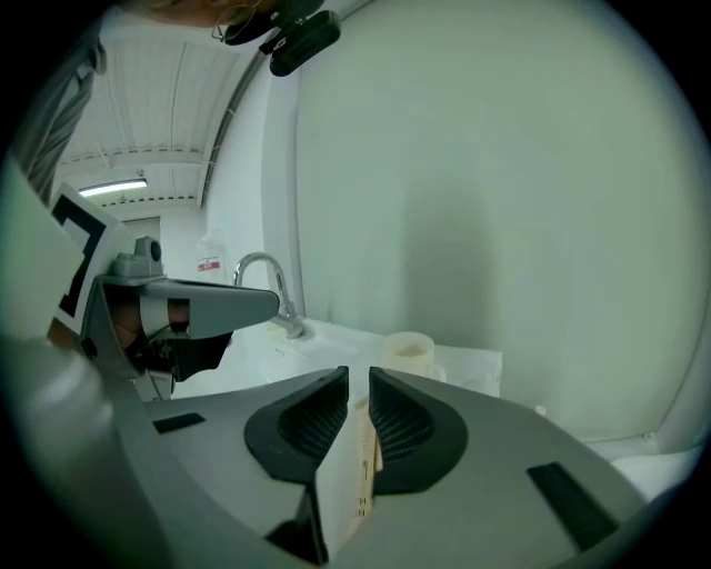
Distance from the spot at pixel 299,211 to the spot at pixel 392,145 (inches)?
19.1
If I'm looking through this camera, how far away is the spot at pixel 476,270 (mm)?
338
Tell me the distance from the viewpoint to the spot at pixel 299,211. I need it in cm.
70.9
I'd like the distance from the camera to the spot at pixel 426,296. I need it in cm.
42.3
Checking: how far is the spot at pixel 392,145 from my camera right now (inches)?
15.7
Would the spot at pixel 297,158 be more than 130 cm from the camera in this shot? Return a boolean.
False
